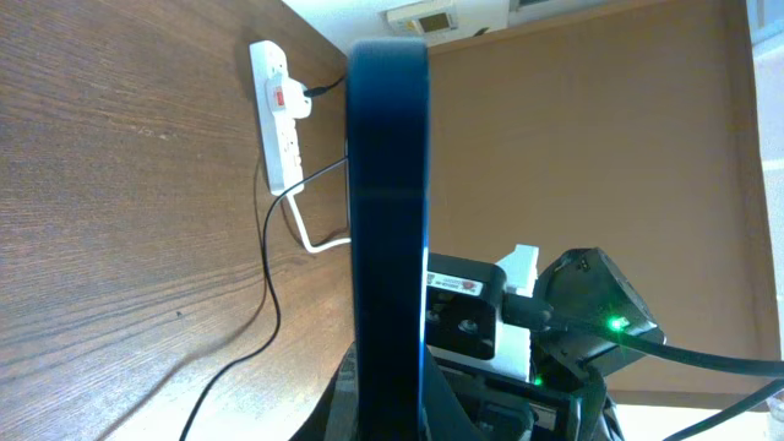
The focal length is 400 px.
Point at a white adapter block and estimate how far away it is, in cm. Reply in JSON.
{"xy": [284, 104], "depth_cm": 51.0}
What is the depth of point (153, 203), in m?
0.354
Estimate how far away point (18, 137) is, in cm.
25.8
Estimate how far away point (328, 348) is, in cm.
65.5
